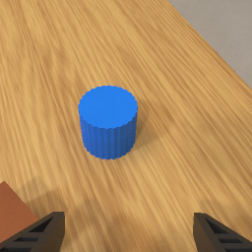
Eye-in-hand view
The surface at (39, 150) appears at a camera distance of 18 cm.
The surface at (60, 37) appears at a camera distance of 25 cm.
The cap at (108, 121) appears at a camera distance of 16 cm.
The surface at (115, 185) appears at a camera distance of 17 cm.
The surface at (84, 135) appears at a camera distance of 17 cm.
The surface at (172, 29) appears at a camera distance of 26 cm.
